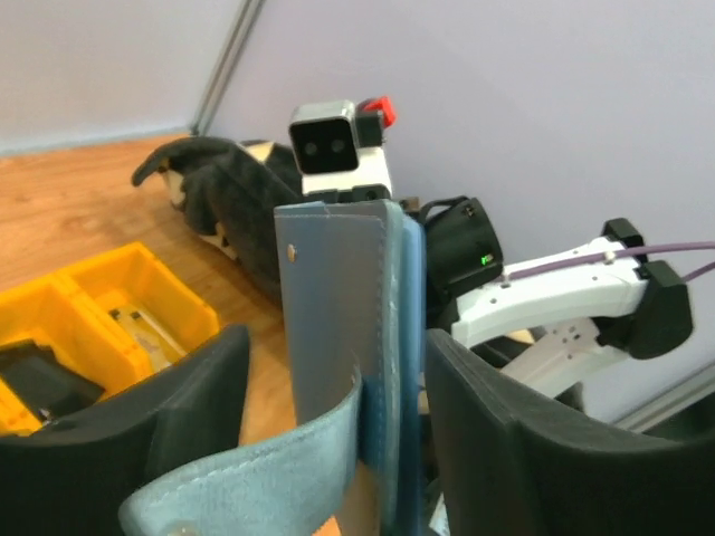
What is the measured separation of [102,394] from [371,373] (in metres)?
0.486

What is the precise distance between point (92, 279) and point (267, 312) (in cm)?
26.8

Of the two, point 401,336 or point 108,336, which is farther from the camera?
point 108,336

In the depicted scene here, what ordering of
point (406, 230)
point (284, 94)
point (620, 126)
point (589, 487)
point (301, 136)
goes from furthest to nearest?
point (284, 94) > point (620, 126) > point (301, 136) > point (406, 230) > point (589, 487)

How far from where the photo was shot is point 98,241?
2.183ft

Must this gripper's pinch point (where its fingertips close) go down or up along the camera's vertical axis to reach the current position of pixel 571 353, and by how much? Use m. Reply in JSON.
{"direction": "down", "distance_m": 0.071}

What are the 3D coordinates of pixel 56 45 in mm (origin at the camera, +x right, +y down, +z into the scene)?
(-421, -312, 653)

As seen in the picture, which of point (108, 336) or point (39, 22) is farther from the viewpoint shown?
point (39, 22)

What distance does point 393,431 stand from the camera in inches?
4.94

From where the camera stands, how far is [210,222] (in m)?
0.659

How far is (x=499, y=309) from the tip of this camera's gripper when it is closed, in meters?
0.303

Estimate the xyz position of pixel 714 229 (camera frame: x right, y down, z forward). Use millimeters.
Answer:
(530, -57, 733)

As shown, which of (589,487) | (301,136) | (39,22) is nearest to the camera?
(589,487)

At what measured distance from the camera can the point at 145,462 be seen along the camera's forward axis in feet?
0.255

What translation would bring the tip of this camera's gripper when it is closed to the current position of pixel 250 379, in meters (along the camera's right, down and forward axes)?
(-0.138, 0.131, 0.498)

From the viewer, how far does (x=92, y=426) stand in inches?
2.79

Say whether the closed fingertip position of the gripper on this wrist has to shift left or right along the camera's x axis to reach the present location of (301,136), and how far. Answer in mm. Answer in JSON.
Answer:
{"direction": "left", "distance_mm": 29}

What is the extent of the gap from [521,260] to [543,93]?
0.281 metres

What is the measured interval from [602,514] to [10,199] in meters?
0.770

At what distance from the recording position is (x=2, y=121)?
66.3cm

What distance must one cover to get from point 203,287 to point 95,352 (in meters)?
0.228

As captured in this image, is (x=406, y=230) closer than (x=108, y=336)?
Yes

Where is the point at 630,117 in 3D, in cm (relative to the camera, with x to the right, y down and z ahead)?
(40.3, -22.2, 72.7)

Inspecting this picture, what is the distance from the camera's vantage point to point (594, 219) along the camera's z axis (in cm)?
79.7

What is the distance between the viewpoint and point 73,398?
0.489 meters

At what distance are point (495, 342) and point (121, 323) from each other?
481mm

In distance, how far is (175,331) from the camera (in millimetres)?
613
